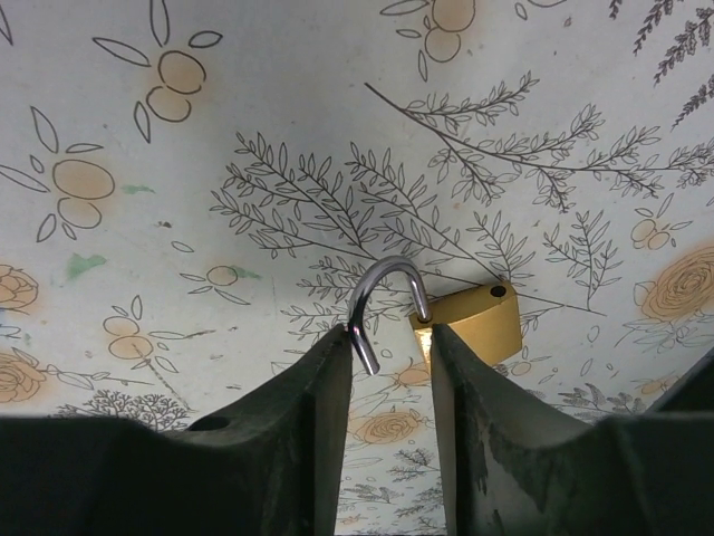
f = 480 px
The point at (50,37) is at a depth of ten centimetres.
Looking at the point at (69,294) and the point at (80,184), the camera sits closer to the point at (80,184).
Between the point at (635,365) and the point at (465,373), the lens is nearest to the point at (465,373).
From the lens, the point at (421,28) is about eleven centimetres away.
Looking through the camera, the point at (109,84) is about eleven centimetres away.
